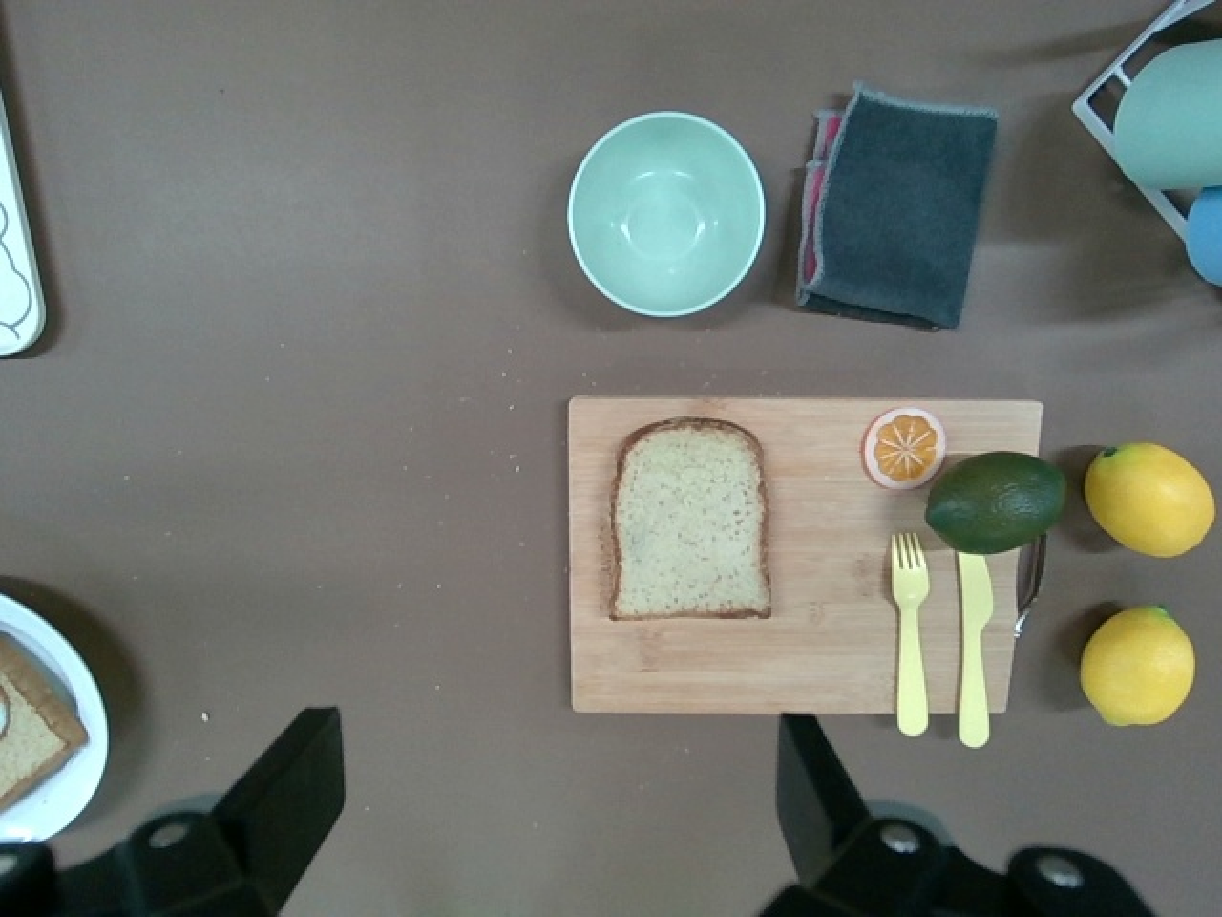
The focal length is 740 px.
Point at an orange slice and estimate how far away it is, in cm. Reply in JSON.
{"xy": [905, 440], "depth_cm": 51.1}
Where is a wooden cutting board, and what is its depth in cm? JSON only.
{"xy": [821, 658], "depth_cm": 54.8}
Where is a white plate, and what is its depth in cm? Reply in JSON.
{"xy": [58, 801], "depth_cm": 56.0}
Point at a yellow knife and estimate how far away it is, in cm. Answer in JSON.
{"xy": [974, 572], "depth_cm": 53.1}
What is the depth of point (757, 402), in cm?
51.2
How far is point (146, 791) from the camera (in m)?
0.594
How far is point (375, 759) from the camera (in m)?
0.586
